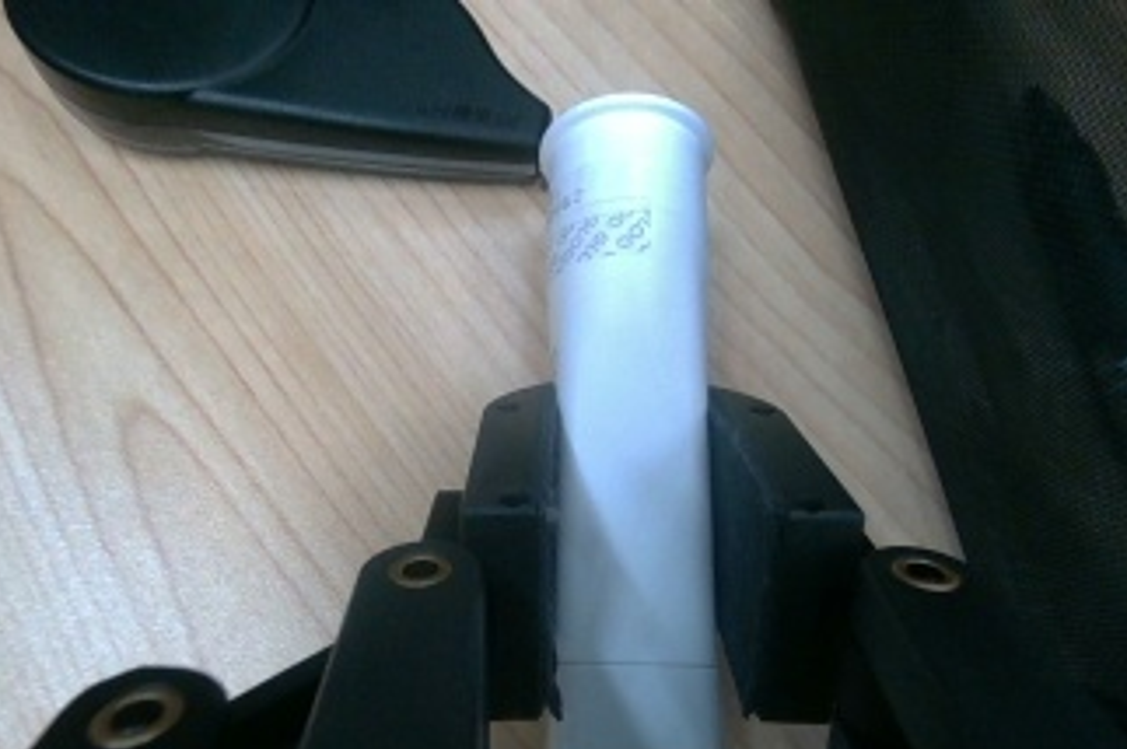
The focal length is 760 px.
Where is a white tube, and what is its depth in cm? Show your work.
Location: (628, 148)
Edges: (566, 436), (706, 435)
Span in pixels = √((706 - 566)² + (436 - 435)²) = 140 px
Physical span ≈ 1.7 cm
Distance = focal length · physical span / span in pixels = 760 · 1.7 / 140 = 9.2 cm
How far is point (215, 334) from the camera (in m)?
0.118
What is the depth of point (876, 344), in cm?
13.0
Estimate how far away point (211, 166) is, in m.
0.129
